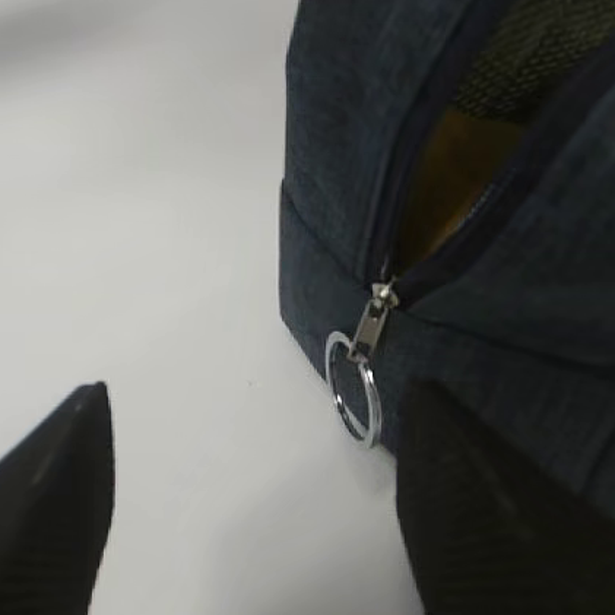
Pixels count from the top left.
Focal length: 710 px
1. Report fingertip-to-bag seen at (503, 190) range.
about 5.6 cm
